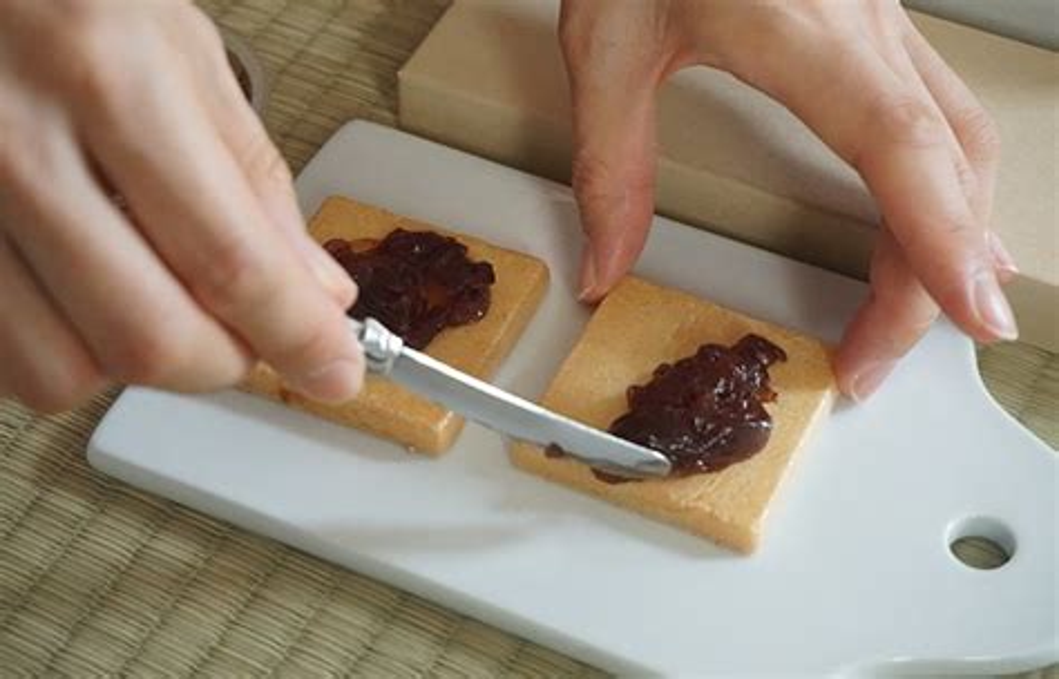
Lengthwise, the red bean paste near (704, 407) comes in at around 53 millimeters.
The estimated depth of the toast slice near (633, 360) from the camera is 618 millimeters.
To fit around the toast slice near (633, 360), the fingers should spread 60 millimeters.
